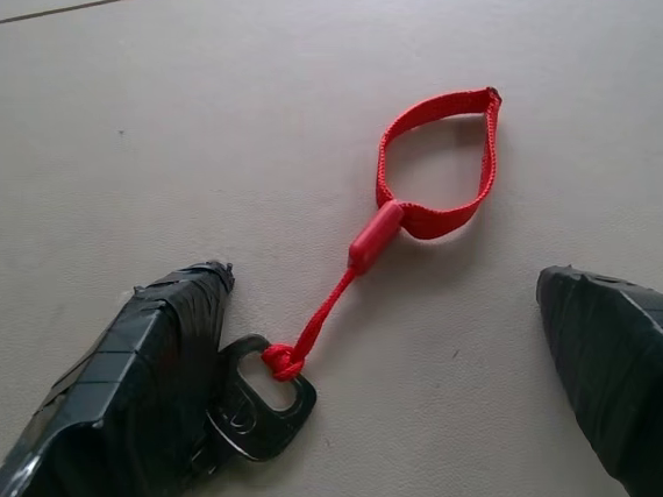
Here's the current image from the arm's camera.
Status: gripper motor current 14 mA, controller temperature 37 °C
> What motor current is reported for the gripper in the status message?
14 mA
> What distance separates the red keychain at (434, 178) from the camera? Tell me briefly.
Depth: 12.0 centimeters.
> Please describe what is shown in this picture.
A red looped strap with a cord knotted to a black plastic piece lies on a pale surface, with two black-wrapped gripper fingers at the lower left and right edges.
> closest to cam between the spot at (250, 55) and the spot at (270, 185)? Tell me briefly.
Should be the spot at (270, 185).
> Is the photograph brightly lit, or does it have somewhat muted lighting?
Somewhat muted, soft lighting
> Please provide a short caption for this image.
A red strap with a black plastic attachment between two dark gripper fingers.
